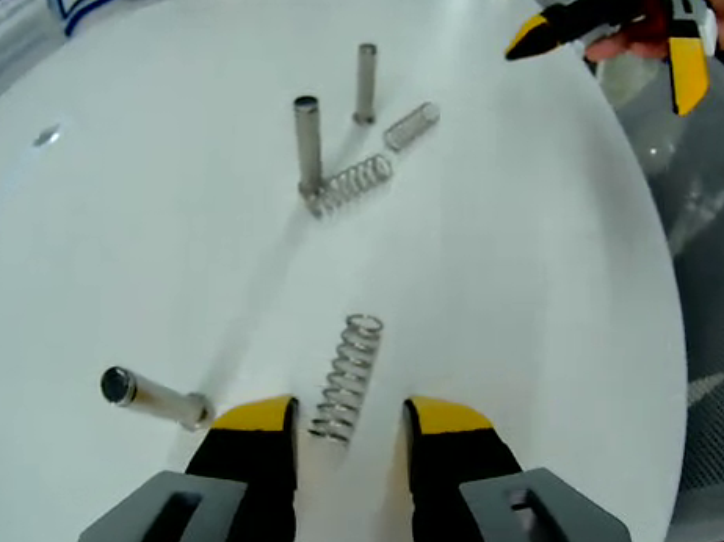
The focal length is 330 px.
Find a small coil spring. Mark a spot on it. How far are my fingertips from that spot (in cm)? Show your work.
Where the fingertips would meet: pixel (354, 400), depth ~ 11.6 cm
Small coil spring: pixel (334, 423), depth ~ 11.7 cm
Forward = object depth - fingertip depth = 11.7 - 11.6 = 0.1 cm
Right of the fingertips ~ -0.8 cm
Down from the fingertips ~ 1.2 cm
Total distance = sqrt(forward**2 + right**2 + down**2) = sqrt(0.1**2 + (-0.8)**2 + 1.2**2) = 1.4 cm
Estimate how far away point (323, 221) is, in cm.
17.4
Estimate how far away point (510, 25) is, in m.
0.418
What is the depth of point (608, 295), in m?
0.146
